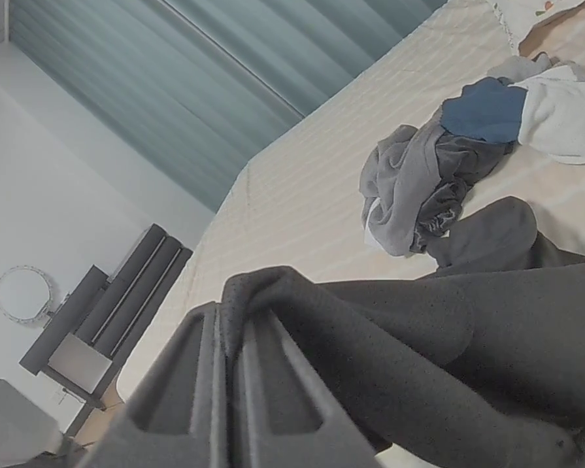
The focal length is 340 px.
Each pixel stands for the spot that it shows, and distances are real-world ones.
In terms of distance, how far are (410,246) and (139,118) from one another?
8.695 feet

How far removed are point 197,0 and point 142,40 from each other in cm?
58.8

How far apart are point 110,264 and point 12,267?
2.970ft

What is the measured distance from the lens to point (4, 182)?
2423mm

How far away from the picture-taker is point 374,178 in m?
0.68

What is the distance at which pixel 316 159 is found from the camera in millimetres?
1231

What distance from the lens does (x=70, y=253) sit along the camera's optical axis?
274.8cm

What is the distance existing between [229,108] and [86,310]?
2.00 meters

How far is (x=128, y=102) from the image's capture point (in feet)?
8.00

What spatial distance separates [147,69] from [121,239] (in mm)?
1707

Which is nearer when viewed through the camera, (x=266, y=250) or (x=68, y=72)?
(x=266, y=250)

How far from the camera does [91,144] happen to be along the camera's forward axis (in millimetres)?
2687

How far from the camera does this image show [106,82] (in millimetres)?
2315

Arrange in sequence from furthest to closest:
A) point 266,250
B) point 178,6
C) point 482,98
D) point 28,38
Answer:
point 28,38
point 178,6
point 266,250
point 482,98

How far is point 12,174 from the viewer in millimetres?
2474

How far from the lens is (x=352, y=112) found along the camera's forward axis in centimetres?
121.5

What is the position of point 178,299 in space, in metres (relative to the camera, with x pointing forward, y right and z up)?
(1.416, -0.467, -0.291)

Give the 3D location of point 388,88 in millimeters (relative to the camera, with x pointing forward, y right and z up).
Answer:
(1066, 339, 464)

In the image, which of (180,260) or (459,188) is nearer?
(459,188)

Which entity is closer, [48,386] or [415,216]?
[415,216]

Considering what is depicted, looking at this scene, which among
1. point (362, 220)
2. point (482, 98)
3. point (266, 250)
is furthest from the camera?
point (266, 250)

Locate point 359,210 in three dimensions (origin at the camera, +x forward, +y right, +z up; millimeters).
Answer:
(822, 160, 53)

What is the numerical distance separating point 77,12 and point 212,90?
1249 mm
